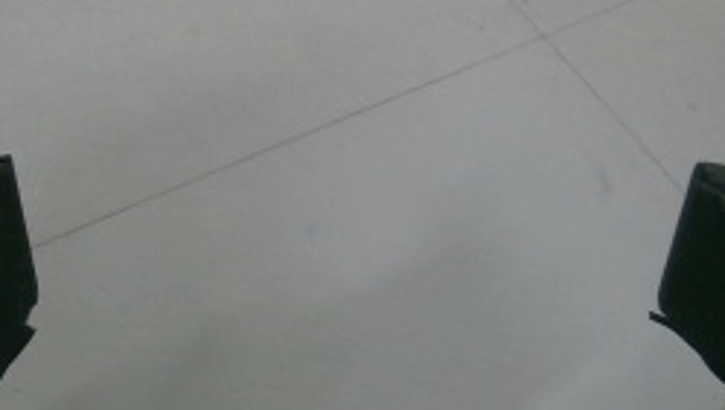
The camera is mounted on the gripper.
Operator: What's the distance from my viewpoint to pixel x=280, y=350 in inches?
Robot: 5.3 inches
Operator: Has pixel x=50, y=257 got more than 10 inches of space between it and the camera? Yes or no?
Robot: No
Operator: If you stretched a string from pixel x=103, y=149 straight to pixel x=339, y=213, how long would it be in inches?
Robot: 2.4 inches
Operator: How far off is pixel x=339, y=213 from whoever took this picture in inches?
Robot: 6.1 inches
